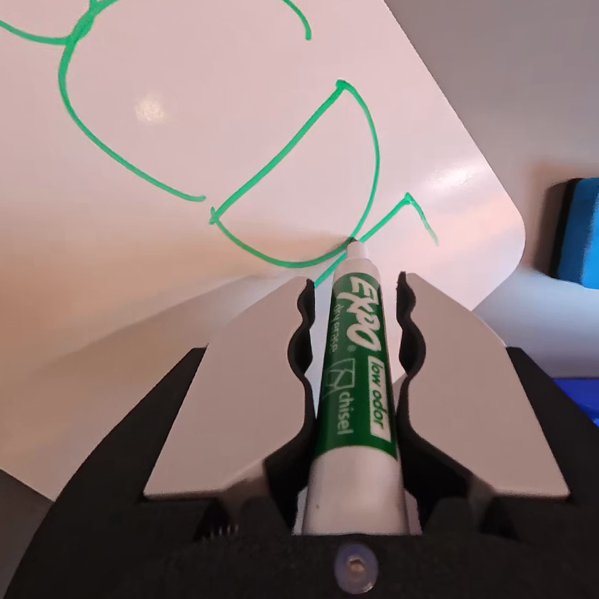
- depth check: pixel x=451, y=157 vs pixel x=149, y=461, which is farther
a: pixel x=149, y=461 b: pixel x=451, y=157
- b
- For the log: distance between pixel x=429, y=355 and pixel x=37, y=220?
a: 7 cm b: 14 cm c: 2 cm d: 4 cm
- b
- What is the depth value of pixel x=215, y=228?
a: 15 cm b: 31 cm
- a
